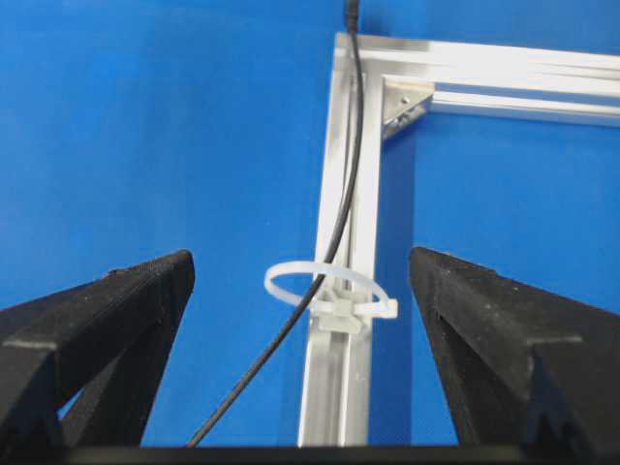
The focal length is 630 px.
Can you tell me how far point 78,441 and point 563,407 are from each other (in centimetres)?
7.5

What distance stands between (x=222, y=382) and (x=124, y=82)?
0.20 meters

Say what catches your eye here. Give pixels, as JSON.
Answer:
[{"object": "wire", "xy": [349, 194]}]

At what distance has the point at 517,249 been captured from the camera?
33.6cm

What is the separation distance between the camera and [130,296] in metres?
0.11

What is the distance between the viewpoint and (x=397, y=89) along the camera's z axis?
1.149ft

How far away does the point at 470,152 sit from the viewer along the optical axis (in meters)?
0.36

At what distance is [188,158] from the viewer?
36.2 cm

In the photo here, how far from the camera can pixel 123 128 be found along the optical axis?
14.60 inches

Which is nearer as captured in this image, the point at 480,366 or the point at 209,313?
the point at 480,366

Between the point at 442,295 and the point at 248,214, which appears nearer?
the point at 442,295

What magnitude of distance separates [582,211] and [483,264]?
68 mm

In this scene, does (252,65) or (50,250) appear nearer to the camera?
(50,250)

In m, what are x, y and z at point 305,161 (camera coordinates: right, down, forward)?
(0.000, -0.046, 0.362)

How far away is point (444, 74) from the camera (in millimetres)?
351

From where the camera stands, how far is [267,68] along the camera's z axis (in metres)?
0.39

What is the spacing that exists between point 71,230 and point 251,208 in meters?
0.10

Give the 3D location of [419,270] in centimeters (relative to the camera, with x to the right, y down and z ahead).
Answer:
(2.7, 0.7, 14.7)
